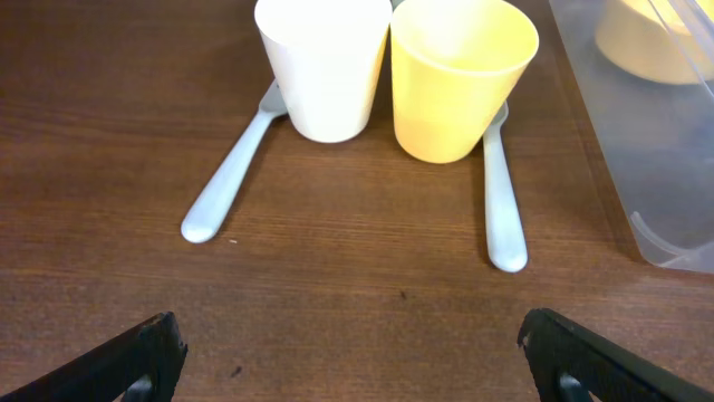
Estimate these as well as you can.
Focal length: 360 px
Within the frame, could more equal-width items be lined up side by side to the right of the container at pixel 638,42 than to its left?

no

If the wrist camera were aimed at the yellow cup at pixel 464,40, which way should it pan to aim at the white cup at pixel 324,35, left or right?

left

If the yellow cup at pixel 464,40 and the white cup at pixel 324,35 were both pushed leftward across the camera's view, which of the white cup at pixel 324,35 or the yellow cup at pixel 464,40 would be in the lead?

the white cup

